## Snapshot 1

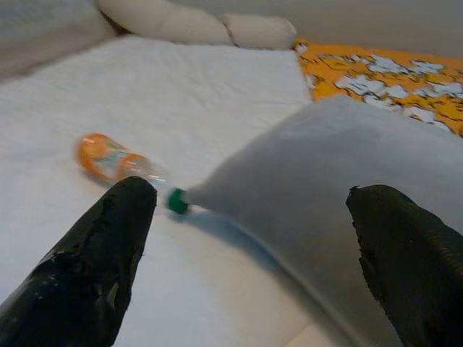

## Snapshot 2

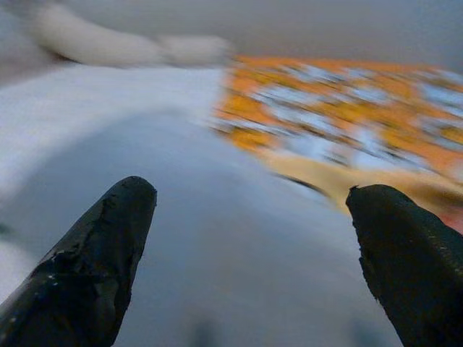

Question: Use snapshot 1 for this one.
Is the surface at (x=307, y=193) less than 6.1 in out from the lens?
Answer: no

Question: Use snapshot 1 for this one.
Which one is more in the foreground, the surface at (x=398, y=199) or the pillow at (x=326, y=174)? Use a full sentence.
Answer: Out of the surface at (x=398, y=199) and the pillow at (x=326, y=174), closest to the camera is the surface at (x=398, y=199).

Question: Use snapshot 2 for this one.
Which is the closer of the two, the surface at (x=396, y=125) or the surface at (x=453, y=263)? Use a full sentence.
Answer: The nearer to the camera, of the surface at (x=396, y=125) and the surface at (x=453, y=263), is the surface at (x=453, y=263).

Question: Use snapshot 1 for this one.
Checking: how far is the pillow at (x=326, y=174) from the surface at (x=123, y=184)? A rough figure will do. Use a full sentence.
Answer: The 3D distance between the pillow at (x=326, y=174) and the surface at (x=123, y=184) comes to 7 in.

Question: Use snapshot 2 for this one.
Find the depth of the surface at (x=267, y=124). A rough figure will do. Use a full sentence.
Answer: The depth of the surface at (x=267, y=124) is 26 in.

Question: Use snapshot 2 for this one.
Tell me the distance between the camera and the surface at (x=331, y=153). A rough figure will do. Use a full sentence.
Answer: Relative to the camera, the surface at (x=331, y=153) sits at a depth of 21 in.

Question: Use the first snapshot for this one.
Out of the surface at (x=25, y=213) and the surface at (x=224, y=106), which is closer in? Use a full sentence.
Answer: Between the surface at (x=25, y=213) and the surface at (x=224, y=106), the one that comes first in depth is the surface at (x=25, y=213).

